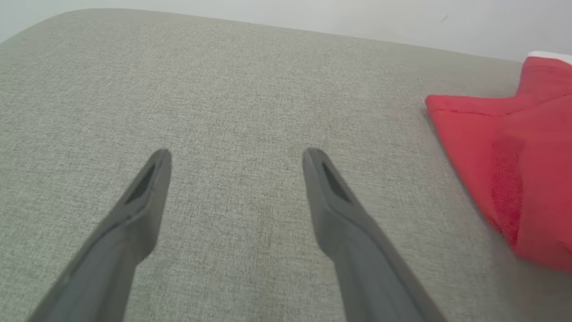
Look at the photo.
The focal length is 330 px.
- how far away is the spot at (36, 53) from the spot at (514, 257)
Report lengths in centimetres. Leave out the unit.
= 41.4
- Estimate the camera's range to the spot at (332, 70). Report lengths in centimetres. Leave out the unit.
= 32.3
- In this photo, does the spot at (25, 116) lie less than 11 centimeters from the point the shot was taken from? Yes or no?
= no
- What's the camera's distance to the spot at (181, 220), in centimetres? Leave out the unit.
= 17.9
